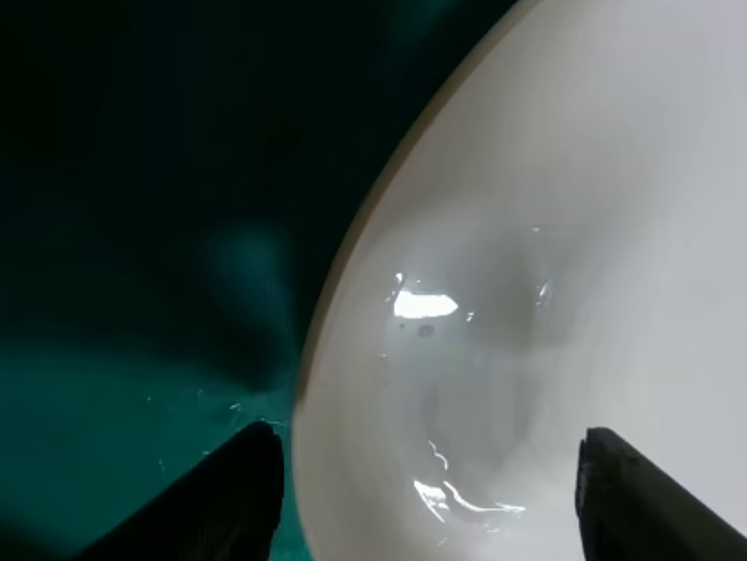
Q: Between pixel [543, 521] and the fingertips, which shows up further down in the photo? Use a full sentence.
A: In the photo, pixel [543, 521] appears further down.
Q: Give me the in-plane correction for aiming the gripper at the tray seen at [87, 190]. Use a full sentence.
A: Relative to where the gripper currently aims, the tray seen at [87, 190] lies 47 millimeters left and 43 millimeters up.
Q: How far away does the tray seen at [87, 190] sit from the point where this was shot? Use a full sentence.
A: The estimated depth of the tray seen at [87, 190] from the camera is 82 millimeters.
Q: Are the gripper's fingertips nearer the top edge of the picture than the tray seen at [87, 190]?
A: No.
